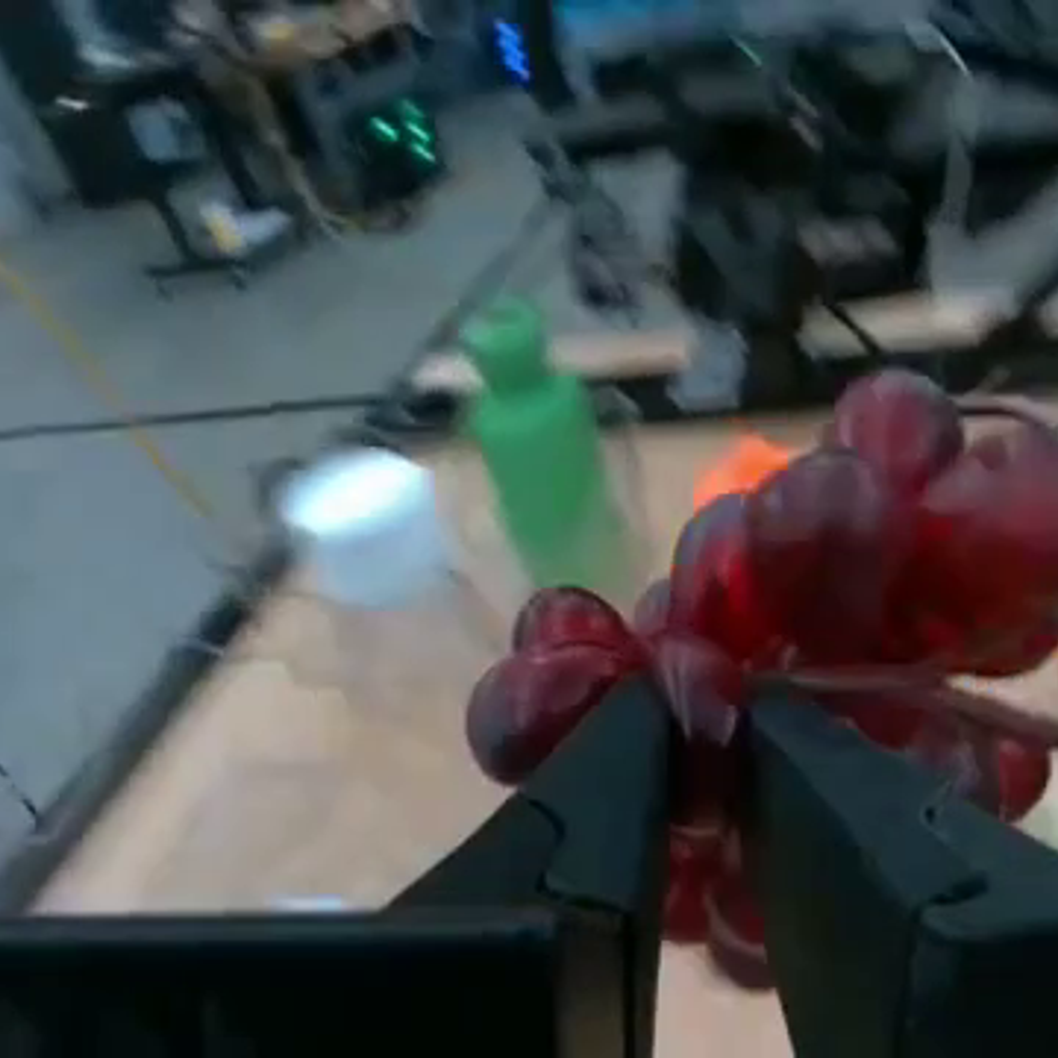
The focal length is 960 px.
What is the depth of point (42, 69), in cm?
422.0
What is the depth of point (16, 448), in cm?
338.9
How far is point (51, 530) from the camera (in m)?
2.81
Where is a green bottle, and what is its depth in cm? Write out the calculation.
Position in the image: (530, 415)
Endpoints: (487, 473), (599, 435)
Size in pixels = √((599 − 487)² + (473 − 435)²) = 118 px
Physical size ≈ 6.9 cm
Depth = focal length × physical size ÷ size in pixels = 960 × 6.9 ÷ 118 = 56.1 cm
